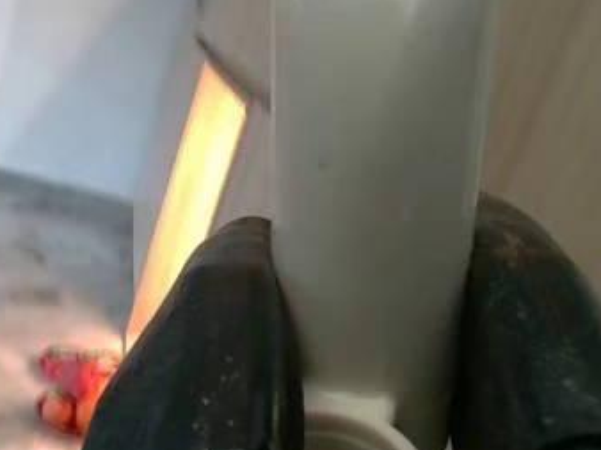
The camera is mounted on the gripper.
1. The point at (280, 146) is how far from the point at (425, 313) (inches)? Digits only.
0.9
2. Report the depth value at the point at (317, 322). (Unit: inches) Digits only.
2.8
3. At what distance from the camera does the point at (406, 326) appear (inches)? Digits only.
2.8
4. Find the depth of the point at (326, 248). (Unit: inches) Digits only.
2.8
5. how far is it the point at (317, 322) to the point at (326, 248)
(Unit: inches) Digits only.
0.3
